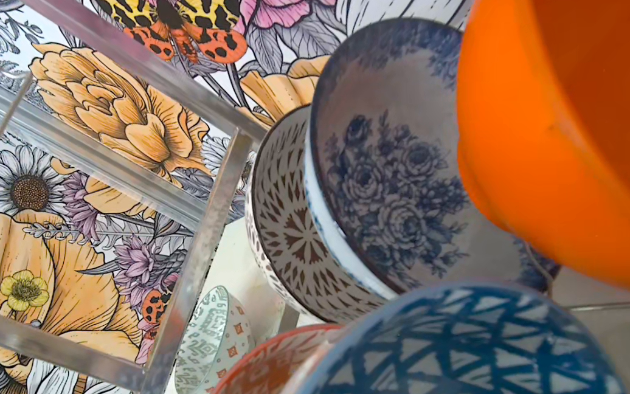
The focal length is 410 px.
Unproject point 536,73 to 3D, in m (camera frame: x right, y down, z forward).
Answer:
(0.044, -0.022, 0.096)

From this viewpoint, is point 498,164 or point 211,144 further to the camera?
point 211,144

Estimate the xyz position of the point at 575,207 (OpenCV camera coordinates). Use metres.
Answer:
(0.054, 0.003, 0.097)

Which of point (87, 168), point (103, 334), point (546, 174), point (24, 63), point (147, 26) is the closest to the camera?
point (546, 174)

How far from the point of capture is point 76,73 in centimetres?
50.4

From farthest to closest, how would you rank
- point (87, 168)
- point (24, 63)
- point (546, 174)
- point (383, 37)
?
point (87, 168) > point (24, 63) > point (383, 37) > point (546, 174)

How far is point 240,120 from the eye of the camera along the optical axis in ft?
0.855

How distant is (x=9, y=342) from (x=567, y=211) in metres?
0.211

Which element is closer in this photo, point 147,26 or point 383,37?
point 383,37

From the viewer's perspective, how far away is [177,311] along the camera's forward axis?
21.1 cm

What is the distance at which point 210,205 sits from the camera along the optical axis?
24.0cm

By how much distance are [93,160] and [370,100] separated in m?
0.595

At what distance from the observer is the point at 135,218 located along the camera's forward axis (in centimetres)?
67.9

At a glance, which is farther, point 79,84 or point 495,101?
point 79,84

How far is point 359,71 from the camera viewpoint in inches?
7.11

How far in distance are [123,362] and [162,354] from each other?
0.067 feet

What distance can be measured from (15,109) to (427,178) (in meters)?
0.574

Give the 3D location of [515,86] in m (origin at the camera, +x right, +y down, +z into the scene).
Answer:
(0.042, -0.021, 0.101)

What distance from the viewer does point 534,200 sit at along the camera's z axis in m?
0.106

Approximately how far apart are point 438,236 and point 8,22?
0.518 metres

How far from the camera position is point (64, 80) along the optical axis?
0.525m

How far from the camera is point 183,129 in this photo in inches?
21.50

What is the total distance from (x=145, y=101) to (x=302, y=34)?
253 mm
